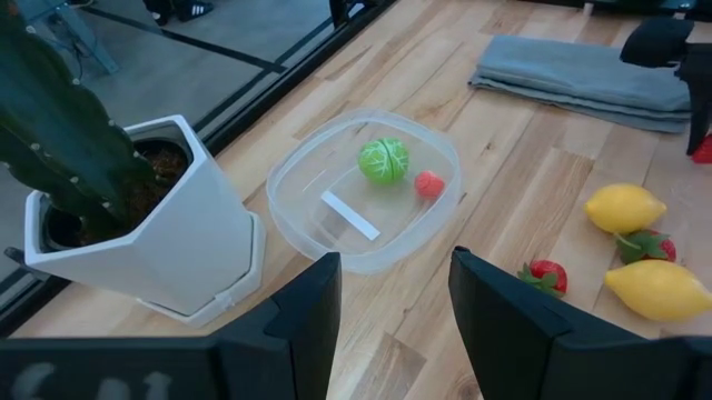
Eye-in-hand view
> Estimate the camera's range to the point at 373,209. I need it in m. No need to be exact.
0.37m from the camera.
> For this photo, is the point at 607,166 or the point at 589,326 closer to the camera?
The point at 589,326 is nearer.
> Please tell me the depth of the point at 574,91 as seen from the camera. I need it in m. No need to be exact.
Looks like 0.41m.
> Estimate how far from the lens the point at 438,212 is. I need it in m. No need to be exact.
Its depth is about 0.31m.
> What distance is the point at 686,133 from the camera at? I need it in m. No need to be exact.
It's 0.36m away.
